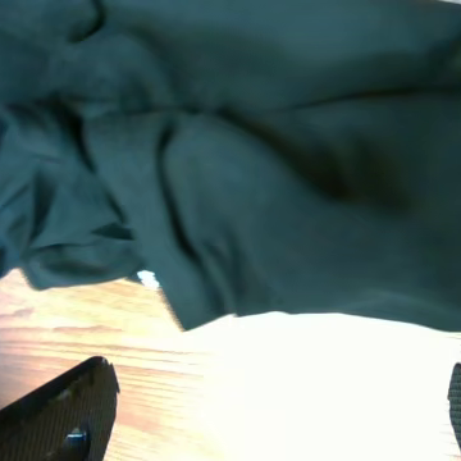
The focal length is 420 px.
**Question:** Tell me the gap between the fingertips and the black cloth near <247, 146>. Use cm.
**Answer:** 11.9 centimeters in a straight line.

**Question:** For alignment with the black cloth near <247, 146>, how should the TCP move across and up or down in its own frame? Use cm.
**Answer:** Go 1.6 centimeters left and 2.7 centimeters up.

